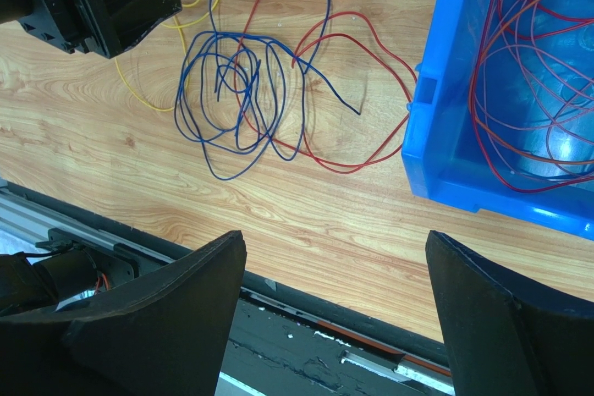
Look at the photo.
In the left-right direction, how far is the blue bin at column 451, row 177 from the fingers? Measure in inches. Right by 2.9 in
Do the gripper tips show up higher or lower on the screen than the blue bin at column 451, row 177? Lower
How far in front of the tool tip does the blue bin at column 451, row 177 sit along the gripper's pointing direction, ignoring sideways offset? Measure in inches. Approximately 2.8 in
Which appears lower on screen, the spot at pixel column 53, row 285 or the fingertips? The spot at pixel column 53, row 285
